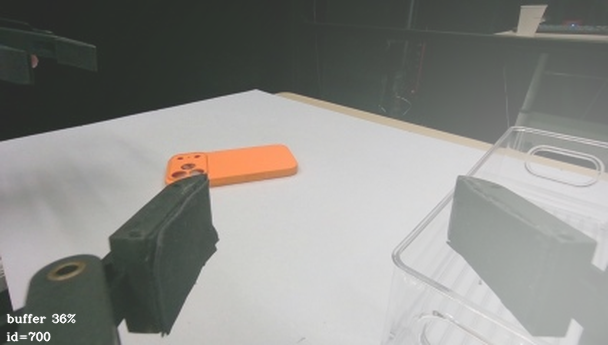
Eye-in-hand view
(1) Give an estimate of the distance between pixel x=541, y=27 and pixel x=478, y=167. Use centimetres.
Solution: The distance of pixel x=541, y=27 from pixel x=478, y=167 is about 132.6 cm.
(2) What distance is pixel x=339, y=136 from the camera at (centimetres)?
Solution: The z-distance from the camera to pixel x=339, y=136 is 48.5 cm.
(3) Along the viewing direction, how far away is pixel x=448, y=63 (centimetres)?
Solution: The camera sees pixel x=448, y=63 at a depth of 174.7 cm.
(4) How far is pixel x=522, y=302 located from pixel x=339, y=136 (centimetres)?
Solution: The distance of pixel x=522, y=302 from pixel x=339, y=136 is about 42.5 cm.
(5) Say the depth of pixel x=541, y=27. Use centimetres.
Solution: The depth of pixel x=541, y=27 is 117.0 cm.
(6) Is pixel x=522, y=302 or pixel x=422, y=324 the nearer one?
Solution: Depth-wise, of pixel x=522, y=302 and pixel x=422, y=324, the nearer is pixel x=522, y=302.
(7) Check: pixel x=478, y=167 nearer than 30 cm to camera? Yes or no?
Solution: yes
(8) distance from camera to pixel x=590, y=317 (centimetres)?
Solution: The picture puts pixel x=590, y=317 at a depth of 6.1 cm.
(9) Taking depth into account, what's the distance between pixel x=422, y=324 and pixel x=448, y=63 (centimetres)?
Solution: As the crow flies, pixel x=422, y=324 to pixel x=448, y=63 is 189.7 cm.
